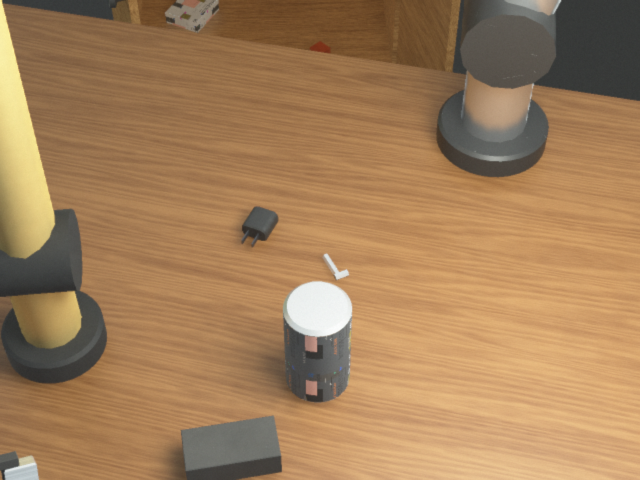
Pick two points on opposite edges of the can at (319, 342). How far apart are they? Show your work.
True size ≈ 6.4 cm
Endpoints: (284, 342), (350, 342)
Size in the image = 350 - 284 = 66 px
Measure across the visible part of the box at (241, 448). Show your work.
True size ≈ 9.0 cm
Endpoints: (184, 458), (278, 443)
Size in the image = sqrt((278 - 184)^2 + (458 - 443)^2) = 95 px
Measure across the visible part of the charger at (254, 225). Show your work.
True size ≈ 3.2 cm
Endpoints: (246, 220), (269, 234)
Size in the image = sqrt((269 - 246)^2 + (234 - 220)^2) = 27 px
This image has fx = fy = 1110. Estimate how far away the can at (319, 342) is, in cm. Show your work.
Depth = focal length * true size / size in the image = 1110 * 6.4 / 66 = 107.6 cm
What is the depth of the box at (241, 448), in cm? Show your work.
Depth = focal length * true size / size in the image = 1110 * 9.0 / 95 = 105.2 cm
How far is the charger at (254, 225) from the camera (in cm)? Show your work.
Depth = focal length * true size / size in the image = 1110 * 3.2 / 27 = 131.6 cm
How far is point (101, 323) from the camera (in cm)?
115.2
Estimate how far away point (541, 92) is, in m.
1.44
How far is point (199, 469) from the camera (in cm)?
104.1
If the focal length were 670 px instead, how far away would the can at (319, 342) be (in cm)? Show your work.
Depth = focal length * true size / size in the image = 670 * 6.4 / 66 = 65.0 cm
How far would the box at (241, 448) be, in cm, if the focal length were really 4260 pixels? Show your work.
Depth = focal length * true size / size in the image = 4260 * 9.0 / 95 = 403.6 cm
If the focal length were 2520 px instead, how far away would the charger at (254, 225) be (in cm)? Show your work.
Depth = focal length * true size / size in the image = 2520 * 3.2 / 27 = 298.7 cm
